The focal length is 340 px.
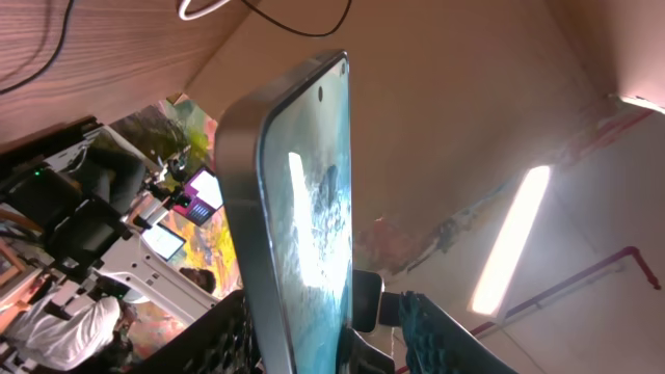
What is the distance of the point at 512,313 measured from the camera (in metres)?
2.130

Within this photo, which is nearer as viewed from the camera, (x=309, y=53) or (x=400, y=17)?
(x=400, y=17)

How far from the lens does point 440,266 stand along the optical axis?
2652mm

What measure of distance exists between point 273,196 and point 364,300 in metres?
0.198

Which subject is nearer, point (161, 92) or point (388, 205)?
point (161, 92)

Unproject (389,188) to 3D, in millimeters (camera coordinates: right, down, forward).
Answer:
(160, 2, 971)

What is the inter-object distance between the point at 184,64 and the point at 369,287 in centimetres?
65.9

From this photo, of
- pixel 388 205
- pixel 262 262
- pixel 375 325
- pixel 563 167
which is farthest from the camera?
pixel 563 167

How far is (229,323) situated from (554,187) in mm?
2420

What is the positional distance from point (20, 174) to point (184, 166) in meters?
2.043

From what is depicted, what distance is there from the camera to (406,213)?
1001 millimetres

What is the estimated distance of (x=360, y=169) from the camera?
95.1 cm

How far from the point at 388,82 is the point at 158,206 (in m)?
1.695

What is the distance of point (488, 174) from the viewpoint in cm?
93.0

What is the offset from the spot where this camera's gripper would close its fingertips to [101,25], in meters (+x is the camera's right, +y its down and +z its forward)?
(-0.241, -0.204, 0.253)

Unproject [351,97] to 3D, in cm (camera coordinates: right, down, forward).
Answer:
(4.7, -23.4, 86.8)

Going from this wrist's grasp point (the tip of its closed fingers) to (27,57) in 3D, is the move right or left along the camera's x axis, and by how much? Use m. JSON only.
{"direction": "left", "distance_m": 0.272}

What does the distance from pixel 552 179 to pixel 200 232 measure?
256.9 cm

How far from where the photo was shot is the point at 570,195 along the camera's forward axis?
2039mm

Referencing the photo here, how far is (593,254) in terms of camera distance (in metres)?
2.022

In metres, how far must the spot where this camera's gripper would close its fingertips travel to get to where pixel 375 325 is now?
0.155

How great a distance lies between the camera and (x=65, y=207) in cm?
43.5

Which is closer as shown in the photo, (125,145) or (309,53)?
(309,53)

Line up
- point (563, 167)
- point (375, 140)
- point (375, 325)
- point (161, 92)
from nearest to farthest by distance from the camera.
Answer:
1. point (375, 325)
2. point (161, 92)
3. point (375, 140)
4. point (563, 167)

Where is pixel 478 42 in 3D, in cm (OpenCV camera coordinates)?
(34.0, -34.2, 78.3)

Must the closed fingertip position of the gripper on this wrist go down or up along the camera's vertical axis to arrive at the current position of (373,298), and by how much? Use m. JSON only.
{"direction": "down", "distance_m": 0.045}

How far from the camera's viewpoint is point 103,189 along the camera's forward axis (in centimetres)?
145.8
